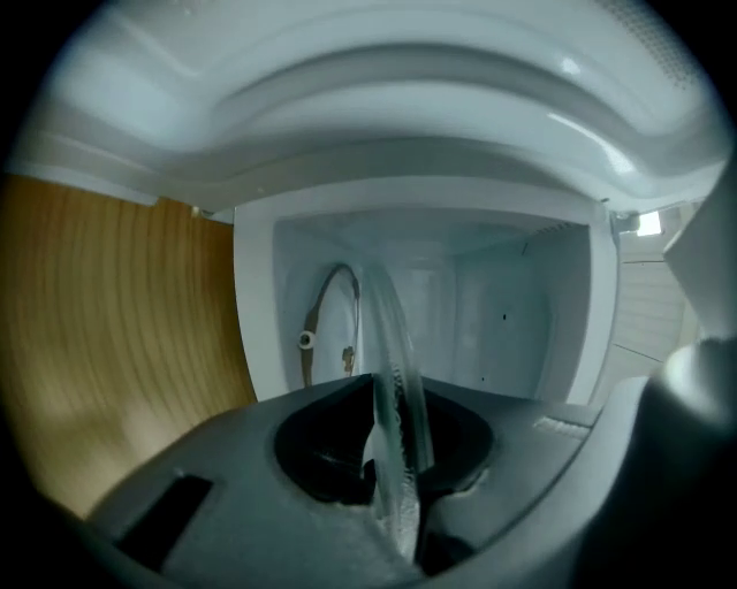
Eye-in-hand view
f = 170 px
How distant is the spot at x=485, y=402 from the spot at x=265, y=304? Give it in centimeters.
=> 10.5 cm
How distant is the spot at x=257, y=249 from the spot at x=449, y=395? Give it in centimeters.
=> 10.9 cm
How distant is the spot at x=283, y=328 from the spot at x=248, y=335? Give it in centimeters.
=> 2.0 cm
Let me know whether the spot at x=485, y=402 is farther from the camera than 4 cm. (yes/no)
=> yes
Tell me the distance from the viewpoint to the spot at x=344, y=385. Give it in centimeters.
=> 8.5 cm
